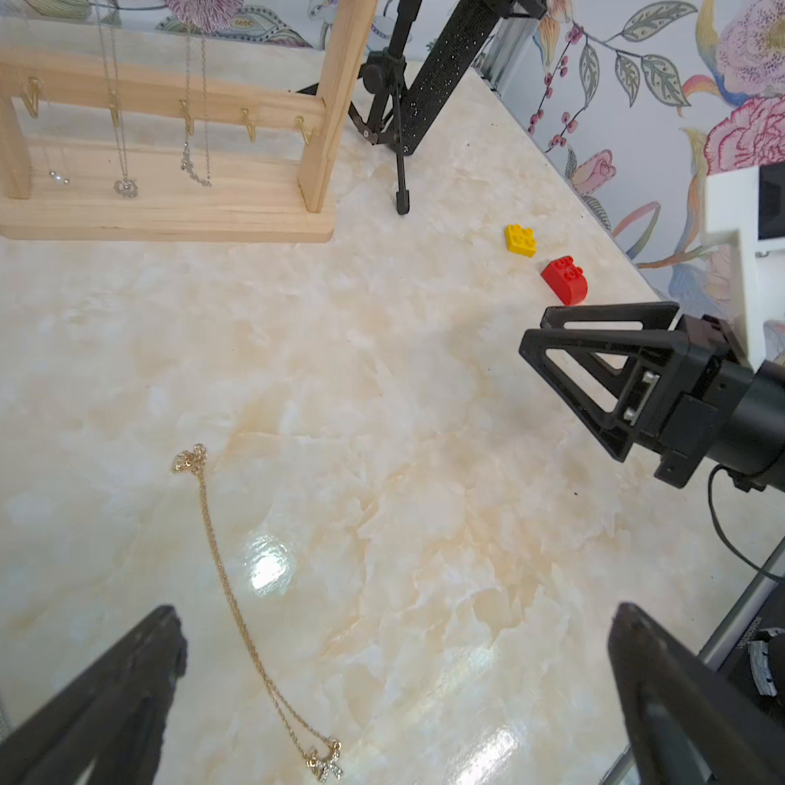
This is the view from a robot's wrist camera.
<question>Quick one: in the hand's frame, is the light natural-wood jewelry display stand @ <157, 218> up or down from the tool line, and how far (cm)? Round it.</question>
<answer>up: 4</answer>
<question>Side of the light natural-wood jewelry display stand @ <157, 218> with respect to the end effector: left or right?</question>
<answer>left</answer>
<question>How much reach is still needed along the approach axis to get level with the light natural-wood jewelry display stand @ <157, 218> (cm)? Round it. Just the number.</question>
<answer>28</answer>
